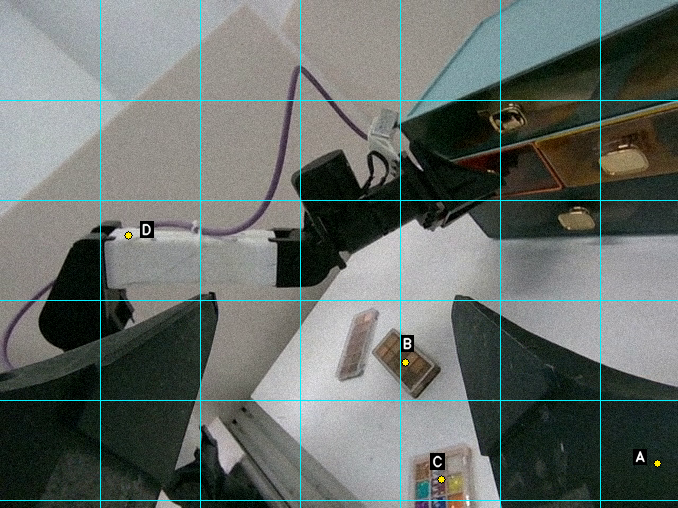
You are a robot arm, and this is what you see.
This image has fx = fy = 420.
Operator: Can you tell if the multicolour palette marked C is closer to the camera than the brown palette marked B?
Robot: yes
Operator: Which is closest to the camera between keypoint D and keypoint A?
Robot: keypoint A
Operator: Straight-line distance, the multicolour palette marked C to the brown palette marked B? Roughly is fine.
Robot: 0.17m
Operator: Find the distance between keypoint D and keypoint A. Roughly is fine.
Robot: 0.48m
